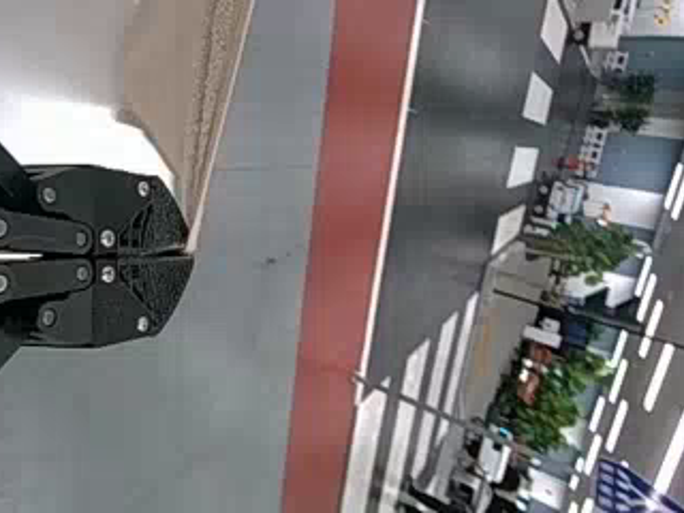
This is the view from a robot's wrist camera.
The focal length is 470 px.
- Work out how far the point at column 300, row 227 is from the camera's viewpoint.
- 220.8 centimetres
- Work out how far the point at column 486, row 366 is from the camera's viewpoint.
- 837.3 centimetres
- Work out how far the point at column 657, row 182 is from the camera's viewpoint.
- 1333.2 centimetres
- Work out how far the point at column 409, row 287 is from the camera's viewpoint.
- 384.0 centimetres
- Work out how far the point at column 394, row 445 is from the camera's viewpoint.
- 468.2 centimetres
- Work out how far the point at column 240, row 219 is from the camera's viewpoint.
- 181.9 centimetres
